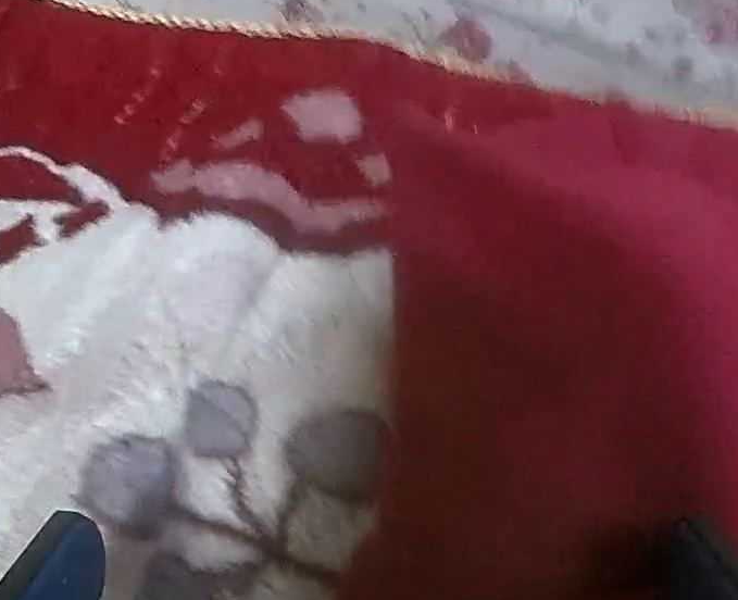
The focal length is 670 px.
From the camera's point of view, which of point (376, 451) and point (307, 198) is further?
point (307, 198)

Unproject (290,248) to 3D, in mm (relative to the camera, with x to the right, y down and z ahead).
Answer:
(-22, -15, 191)

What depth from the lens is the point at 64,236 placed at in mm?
215

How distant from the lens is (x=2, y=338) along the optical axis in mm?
186

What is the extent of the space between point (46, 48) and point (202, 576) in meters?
0.255

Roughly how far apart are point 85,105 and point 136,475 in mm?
189

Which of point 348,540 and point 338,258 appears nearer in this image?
point 348,540

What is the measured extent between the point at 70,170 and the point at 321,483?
0.171 meters

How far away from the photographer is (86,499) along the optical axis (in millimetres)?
131

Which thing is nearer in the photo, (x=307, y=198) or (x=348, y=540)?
(x=348, y=540)

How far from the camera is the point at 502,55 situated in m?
0.280

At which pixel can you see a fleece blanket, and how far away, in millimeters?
[176,291], 172 millimeters

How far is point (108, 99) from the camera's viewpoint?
0.867 ft

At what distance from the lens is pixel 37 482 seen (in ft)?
0.472

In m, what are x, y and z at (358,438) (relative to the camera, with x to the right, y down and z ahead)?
(-0.003, 0.032, 0.151)

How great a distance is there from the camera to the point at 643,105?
27.3 centimetres

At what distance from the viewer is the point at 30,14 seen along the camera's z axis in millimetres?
277

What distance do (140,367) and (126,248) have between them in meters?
0.060
